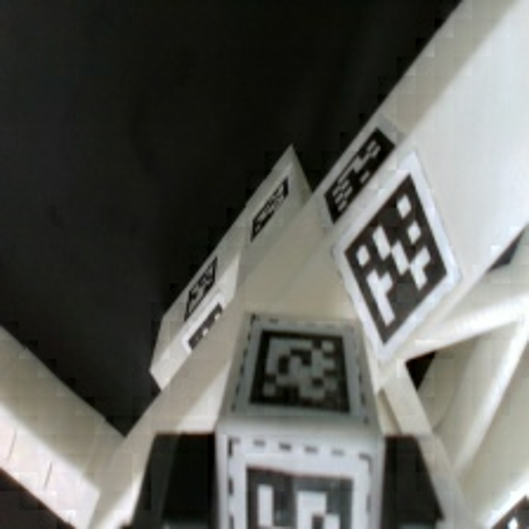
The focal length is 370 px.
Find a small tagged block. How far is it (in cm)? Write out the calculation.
Pixel: (301, 442)
Endpoints: (220, 422), (376, 422)
Apparent size = 376 - 220 = 156 px
Physical size ≈ 2.9 cm
Distance = focal length × physical size / apparent size = 370 × 2.9 / 156 = 6.9 cm
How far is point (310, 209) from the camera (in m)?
0.126
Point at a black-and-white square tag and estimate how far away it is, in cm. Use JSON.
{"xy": [395, 263], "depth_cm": 10.4}
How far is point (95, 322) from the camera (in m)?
0.213
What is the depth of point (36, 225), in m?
0.202
